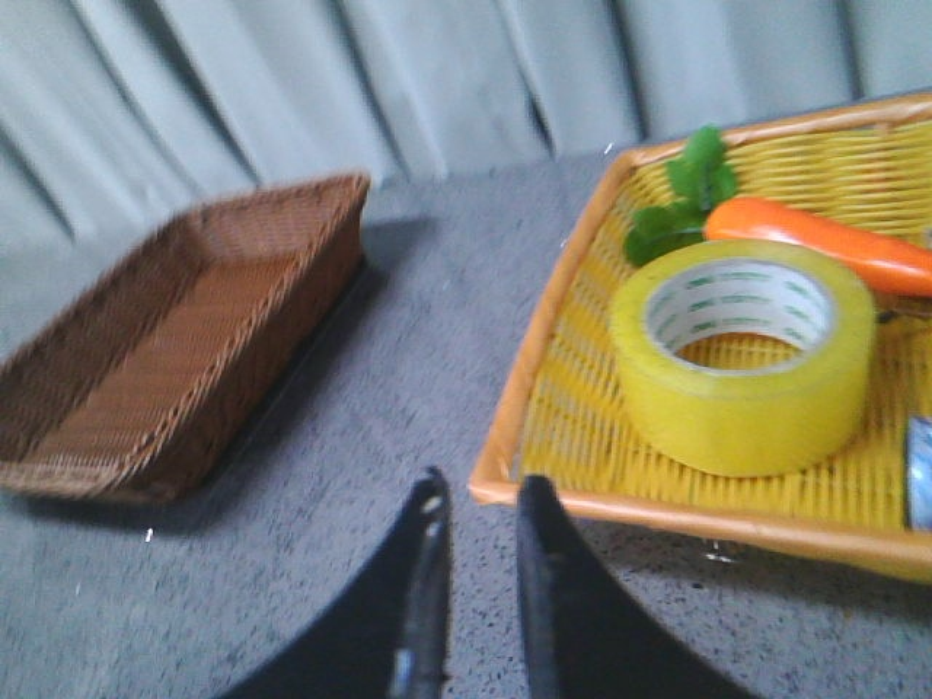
Pick whichever of the yellow basket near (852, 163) and the tape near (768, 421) is closer to the fingertips. Reply in plain English.
=> If you compare the yellow basket and the tape, the one nearest the gripper jaws is the tape.
Is the orange carrot to the gripper's left or to its right? Reply in plain English.
=> Relative to the end effector, the orange carrot falls on the right.
Project the fingertip-to-orange carrot vector onto the approach axis: how long is it? Reply in plain English.
=> In the pointing direction, the distance still to close between the jaws and the orange carrot is 228 mm.
